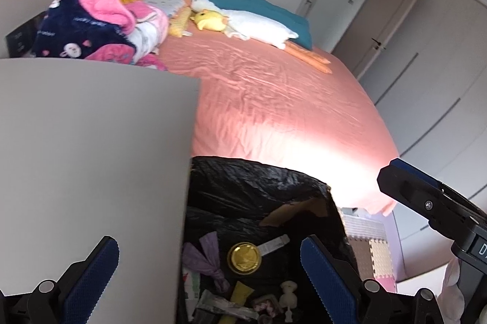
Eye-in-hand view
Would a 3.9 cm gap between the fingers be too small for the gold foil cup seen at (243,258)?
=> Yes.
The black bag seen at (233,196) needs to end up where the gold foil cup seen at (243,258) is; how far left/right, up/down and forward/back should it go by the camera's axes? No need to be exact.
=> Right: 3 cm, down: 14 cm and forward: 2 cm.
